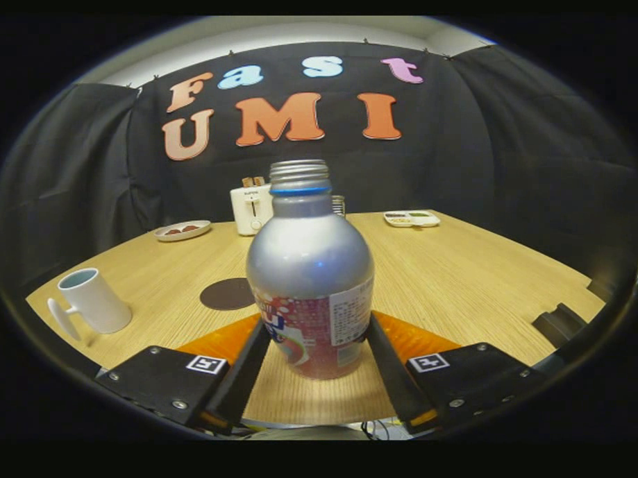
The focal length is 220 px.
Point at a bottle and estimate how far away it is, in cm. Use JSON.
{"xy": [310, 290], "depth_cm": 9.7}
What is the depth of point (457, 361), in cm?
6.3
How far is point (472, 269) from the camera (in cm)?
29.6
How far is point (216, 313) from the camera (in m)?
0.253
